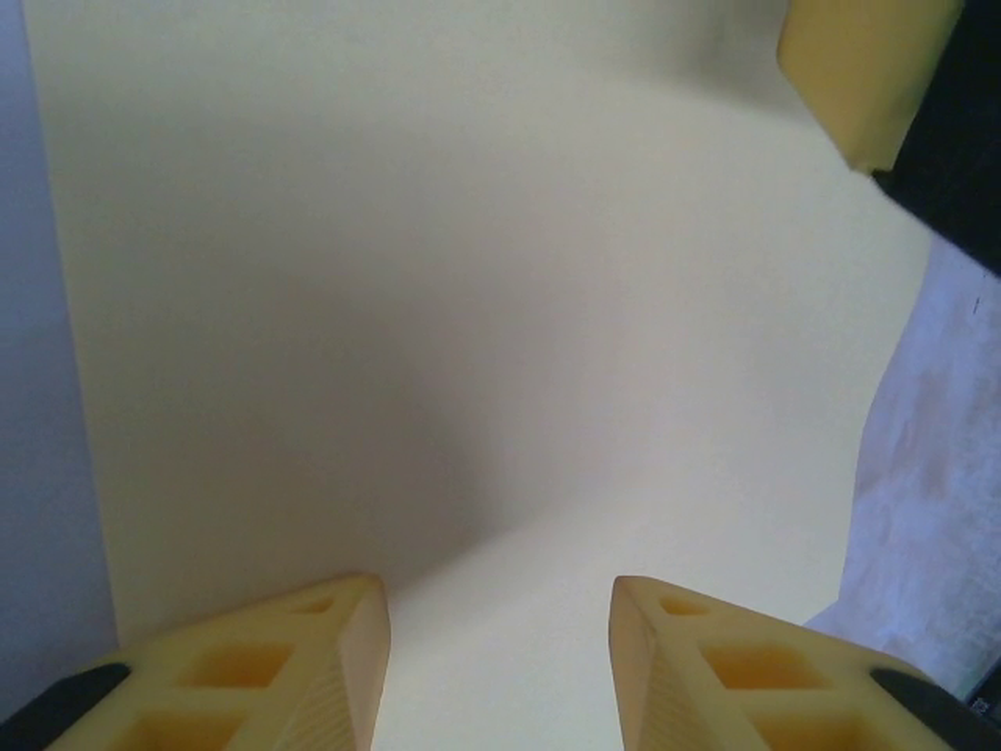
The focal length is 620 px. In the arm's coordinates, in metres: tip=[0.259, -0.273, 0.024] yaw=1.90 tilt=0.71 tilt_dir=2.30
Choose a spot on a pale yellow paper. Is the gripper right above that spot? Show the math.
Pale yellow paper: at (488, 312)
Spot straight below the gripper: (453, 575)
Offset right in the picture ≈ 0.005 m
Offset up in the picture ≈ 0.044 m
Picture right, in the arm's axes = (cos(yaw), sin(yaw)) = (cos(1.90), sin(1.90)) = (-0.323, 0.946)
Picture up, in the arm's axes = (-sin(yaw), cos(yaw)) = (-0.946, -0.323)
Move = offset right * picture right + offset up * picture up = 0.005 * (-0.323, 0.946) + 0.044 * (-0.946, -0.323) = (-0.043, -0.009) m
Target = tip + move = (0.259, -0.273) + (-0.043, -0.009) = (0.216, -0.282) m
Distance to move = sqrt((-0.043)^2 + (-0.009)^2) = 0.044 m
Lined up (within 0.02 m)? 0.044 >= 0.02, so no
